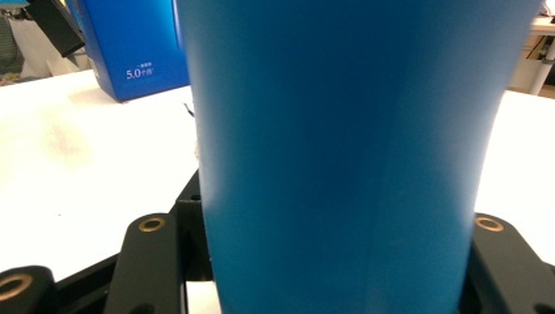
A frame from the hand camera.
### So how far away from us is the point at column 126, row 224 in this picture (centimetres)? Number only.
17.7

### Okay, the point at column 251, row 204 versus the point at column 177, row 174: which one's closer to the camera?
point at column 251, row 204

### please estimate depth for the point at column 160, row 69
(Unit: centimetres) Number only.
37.6

